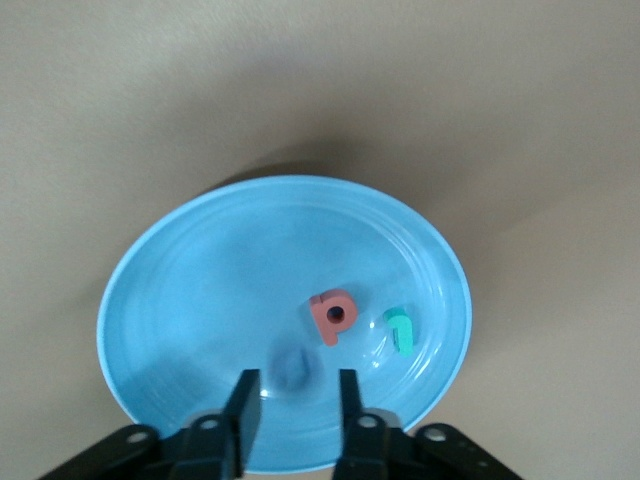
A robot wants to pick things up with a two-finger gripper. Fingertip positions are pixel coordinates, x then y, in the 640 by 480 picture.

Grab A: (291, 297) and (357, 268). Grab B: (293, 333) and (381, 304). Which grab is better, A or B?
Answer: B

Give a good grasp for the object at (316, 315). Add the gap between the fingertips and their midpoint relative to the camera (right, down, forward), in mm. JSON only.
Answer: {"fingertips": [[296, 326], [375, 302]], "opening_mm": 47, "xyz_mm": [7, 41, 225]}

